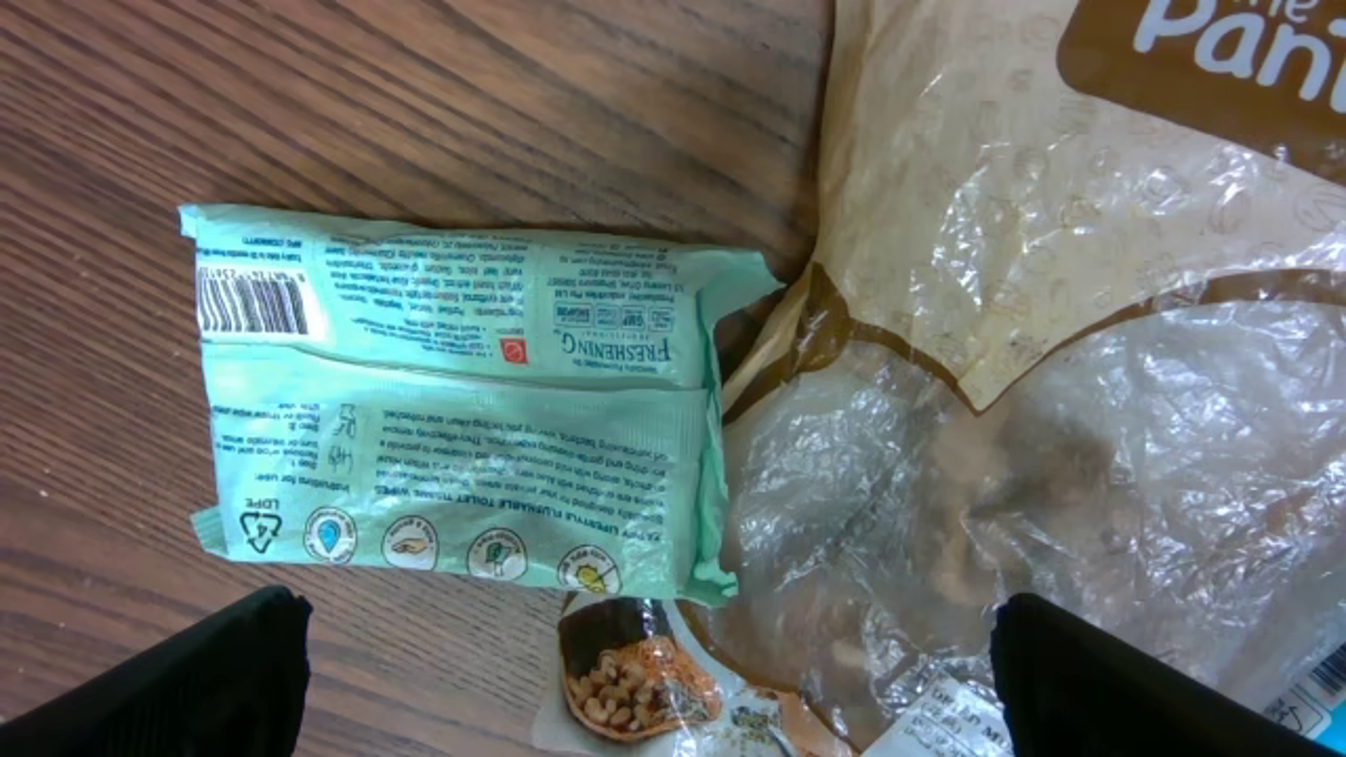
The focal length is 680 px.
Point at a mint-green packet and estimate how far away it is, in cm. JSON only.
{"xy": [465, 375], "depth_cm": 13.3}
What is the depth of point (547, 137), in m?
0.143
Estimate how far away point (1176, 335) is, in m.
0.106
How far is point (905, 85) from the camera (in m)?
0.108
